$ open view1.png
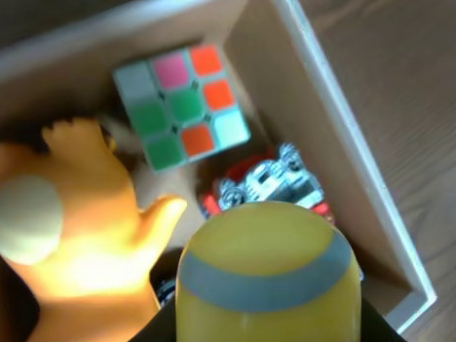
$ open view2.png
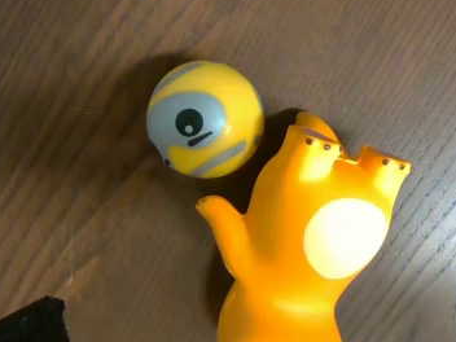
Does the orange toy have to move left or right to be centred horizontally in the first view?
right
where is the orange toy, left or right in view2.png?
right
